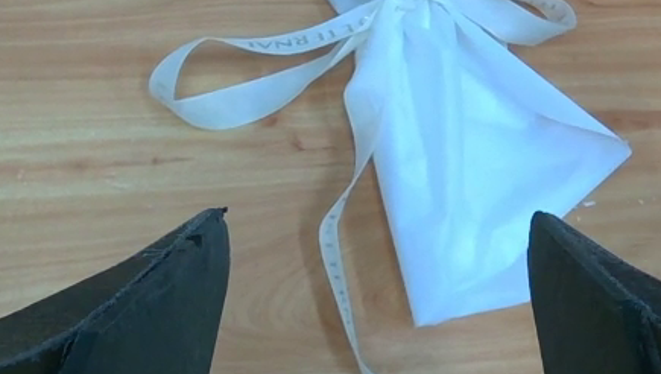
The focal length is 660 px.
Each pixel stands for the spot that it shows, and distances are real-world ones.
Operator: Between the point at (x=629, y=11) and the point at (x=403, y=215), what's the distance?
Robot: The direct distance between the point at (x=629, y=11) and the point at (x=403, y=215) works out to 25.6 centimeters.
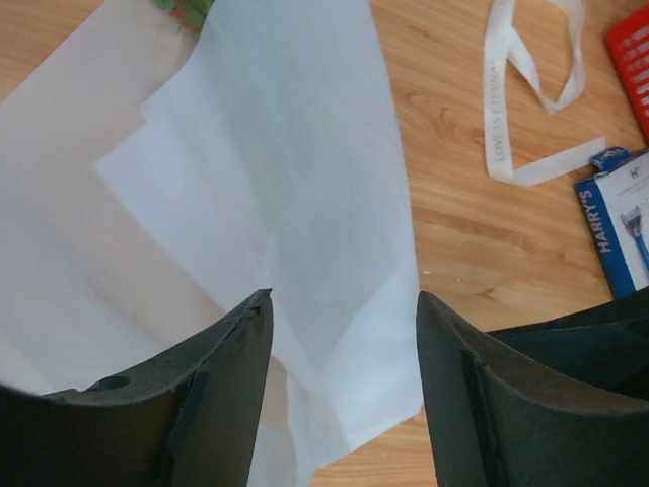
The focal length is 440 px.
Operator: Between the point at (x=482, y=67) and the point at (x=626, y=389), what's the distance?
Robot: The direct distance between the point at (x=482, y=67) and the point at (x=626, y=389) works out to 35.2 centimeters.
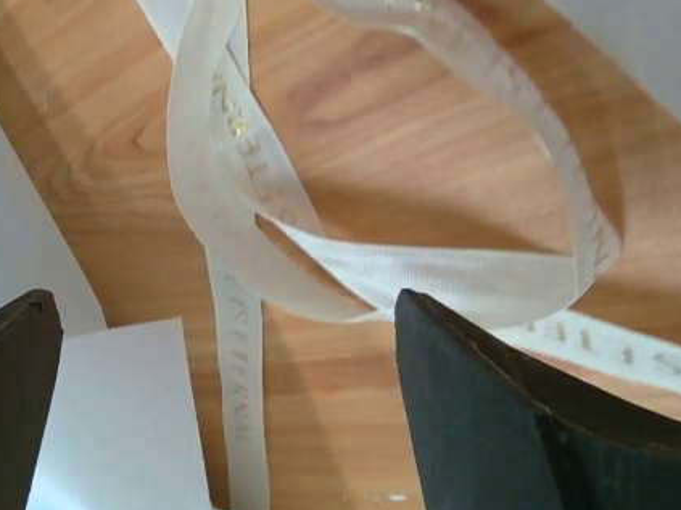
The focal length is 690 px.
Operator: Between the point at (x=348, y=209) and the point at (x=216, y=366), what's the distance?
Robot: The direct distance between the point at (x=348, y=209) and the point at (x=216, y=366) works out to 11.1 centimeters.
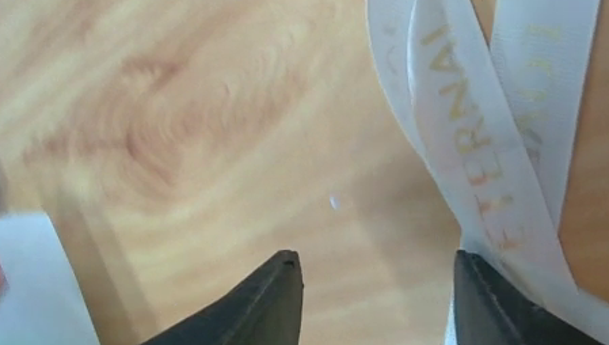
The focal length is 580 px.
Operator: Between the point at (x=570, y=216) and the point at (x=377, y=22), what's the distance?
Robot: The direct distance between the point at (x=570, y=216) and the point at (x=377, y=22) works out to 6.9 centimeters.
